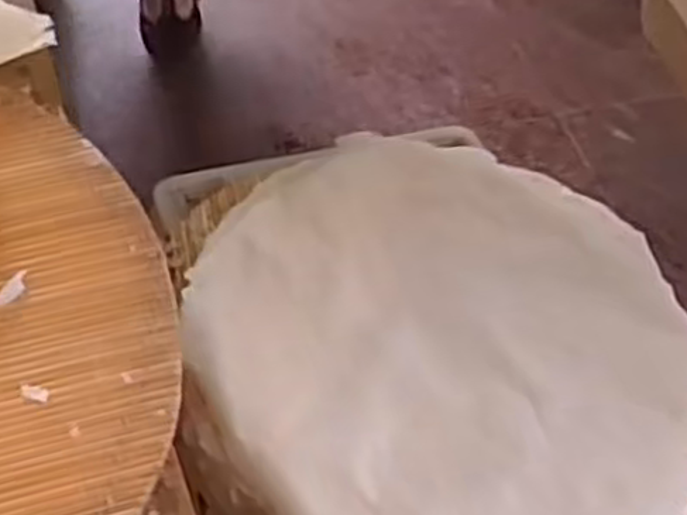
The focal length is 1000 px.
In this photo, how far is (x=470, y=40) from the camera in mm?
1434

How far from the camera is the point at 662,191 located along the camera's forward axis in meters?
1.327

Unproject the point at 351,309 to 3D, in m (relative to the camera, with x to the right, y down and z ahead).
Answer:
(0.004, 0.036, 0.700)

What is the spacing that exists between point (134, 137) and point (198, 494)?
63.8 centimetres

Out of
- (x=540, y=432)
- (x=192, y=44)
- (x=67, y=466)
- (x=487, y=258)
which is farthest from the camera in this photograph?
(x=192, y=44)

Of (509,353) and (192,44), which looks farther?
(192,44)

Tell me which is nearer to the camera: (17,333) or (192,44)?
(17,333)

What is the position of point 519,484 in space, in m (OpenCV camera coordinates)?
(0.108, 0.143, 0.654)

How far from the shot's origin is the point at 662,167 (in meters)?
1.328

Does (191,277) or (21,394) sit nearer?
(21,394)

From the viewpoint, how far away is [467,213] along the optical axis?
2.544ft

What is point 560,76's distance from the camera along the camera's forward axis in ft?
4.678

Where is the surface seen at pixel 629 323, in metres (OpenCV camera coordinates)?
(0.196, 0.047, 0.748)

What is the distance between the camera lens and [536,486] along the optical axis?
25.78 inches

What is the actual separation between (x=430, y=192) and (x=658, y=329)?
0.604 feet

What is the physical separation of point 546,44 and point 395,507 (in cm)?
92.9

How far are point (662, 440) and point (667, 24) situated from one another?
35.64 inches

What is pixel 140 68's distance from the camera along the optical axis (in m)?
1.295

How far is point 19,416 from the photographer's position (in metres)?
0.493

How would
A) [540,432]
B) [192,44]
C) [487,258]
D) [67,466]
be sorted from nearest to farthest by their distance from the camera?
1. [67,466]
2. [540,432]
3. [487,258]
4. [192,44]

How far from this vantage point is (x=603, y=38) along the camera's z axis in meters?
1.555

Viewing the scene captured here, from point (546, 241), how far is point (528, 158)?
0.584 metres

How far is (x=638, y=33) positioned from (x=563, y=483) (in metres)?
0.994
